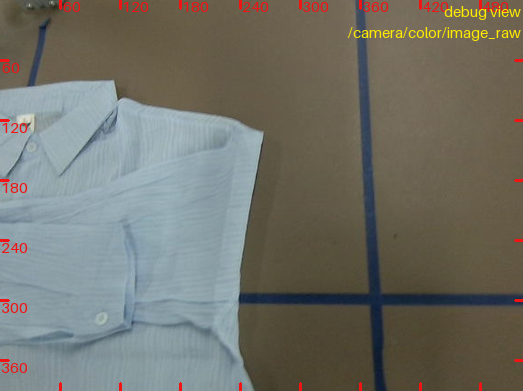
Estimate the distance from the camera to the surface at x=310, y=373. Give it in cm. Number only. 35.5
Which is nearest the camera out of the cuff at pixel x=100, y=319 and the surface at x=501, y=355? surface at x=501, y=355
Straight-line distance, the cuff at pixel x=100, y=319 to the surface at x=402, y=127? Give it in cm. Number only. 35.0
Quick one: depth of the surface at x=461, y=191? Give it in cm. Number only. 37.9
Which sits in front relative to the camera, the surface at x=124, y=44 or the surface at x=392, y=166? surface at x=392, y=166
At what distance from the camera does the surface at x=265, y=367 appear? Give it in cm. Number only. 36.4
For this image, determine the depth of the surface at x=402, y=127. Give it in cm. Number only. 41.0
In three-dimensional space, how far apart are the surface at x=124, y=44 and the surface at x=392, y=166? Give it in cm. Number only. 35.2
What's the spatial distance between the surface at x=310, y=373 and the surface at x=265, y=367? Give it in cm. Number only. 4.0
